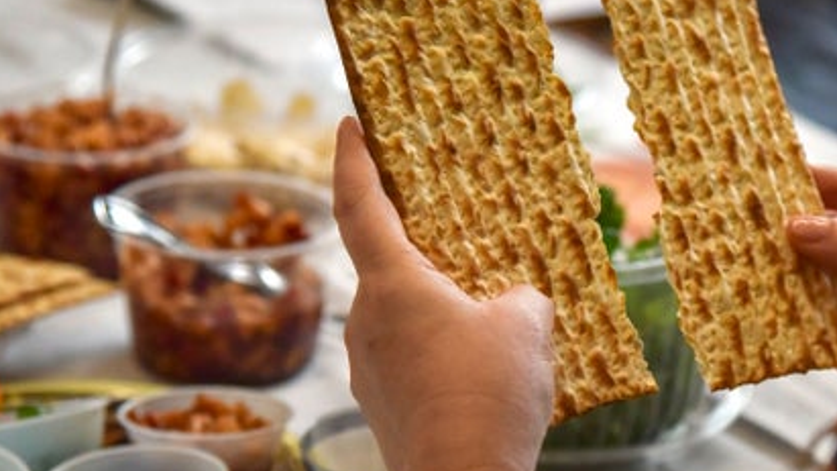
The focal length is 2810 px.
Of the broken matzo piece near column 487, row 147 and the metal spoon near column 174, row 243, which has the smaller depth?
The broken matzo piece.
